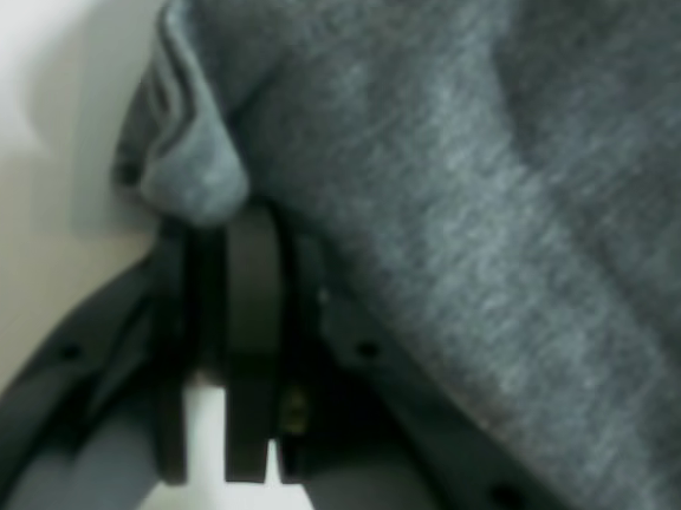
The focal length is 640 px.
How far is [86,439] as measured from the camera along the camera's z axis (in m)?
0.073

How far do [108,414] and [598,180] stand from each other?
0.107m

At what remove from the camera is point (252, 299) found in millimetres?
93

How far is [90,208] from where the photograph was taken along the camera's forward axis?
0.120 m

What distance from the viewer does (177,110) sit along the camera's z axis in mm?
109

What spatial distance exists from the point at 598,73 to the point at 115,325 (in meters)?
0.107

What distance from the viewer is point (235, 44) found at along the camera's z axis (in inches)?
4.61

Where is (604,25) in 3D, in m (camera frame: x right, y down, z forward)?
(0.050, -0.045, 0.138)

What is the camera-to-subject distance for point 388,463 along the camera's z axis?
73mm

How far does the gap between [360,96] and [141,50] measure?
46mm

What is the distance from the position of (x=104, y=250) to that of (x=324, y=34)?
57 millimetres

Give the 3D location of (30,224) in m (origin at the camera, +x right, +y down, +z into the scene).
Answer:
(-0.060, -0.006, 0.117)

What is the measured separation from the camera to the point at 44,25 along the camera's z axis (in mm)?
123

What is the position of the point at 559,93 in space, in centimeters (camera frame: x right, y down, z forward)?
(4.2, -3.1, 13.7)

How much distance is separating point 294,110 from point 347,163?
13mm

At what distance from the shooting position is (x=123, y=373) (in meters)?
0.079

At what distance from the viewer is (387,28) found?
123mm

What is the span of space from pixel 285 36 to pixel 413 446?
7.8 cm
